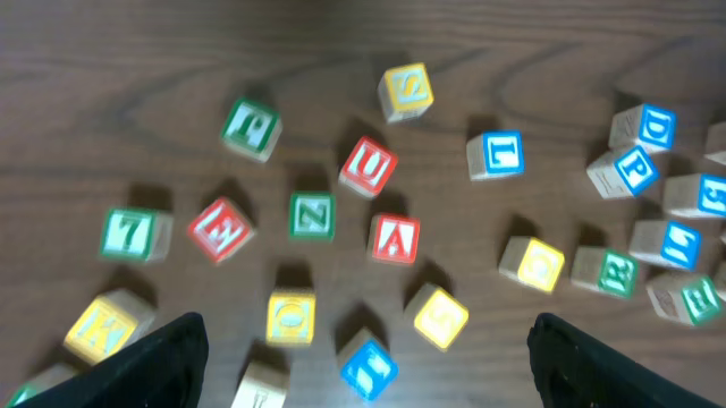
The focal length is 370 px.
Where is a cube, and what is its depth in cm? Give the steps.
Location: (366, 364)
Edges: (346, 345), (387, 386)
Size in the image = √((387 − 346)² + (386 − 345)²) = 58 px
Physical size ≈ 3.9 cm
Depth = focal length × physical size / size in the image = 370 × 3.9 / 58 = 24.9 cm
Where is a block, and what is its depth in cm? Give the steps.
Location: (530, 264)
Edges: (523, 284), (541, 241)
Size in the image = √((541 − 523)² + (284 − 241)²) = 47 px
Physical size ≈ 3.4 cm
Depth = focal length × physical size / size in the image = 370 × 3.4 / 47 = 26.8 cm
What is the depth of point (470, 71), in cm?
30.2
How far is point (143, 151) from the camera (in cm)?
26.3
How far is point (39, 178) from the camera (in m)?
0.253
